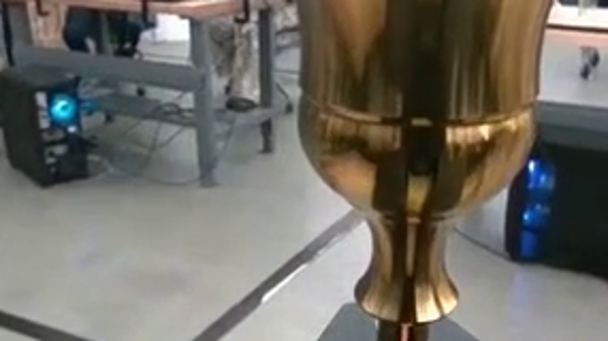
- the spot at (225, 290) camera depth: 2.39 metres
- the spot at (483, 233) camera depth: 2.79 metres
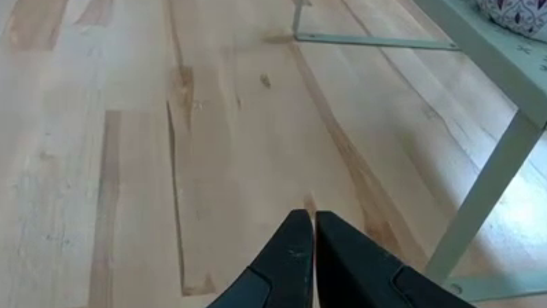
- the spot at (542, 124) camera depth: 0.16 metres
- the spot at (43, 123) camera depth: 0.30 metres
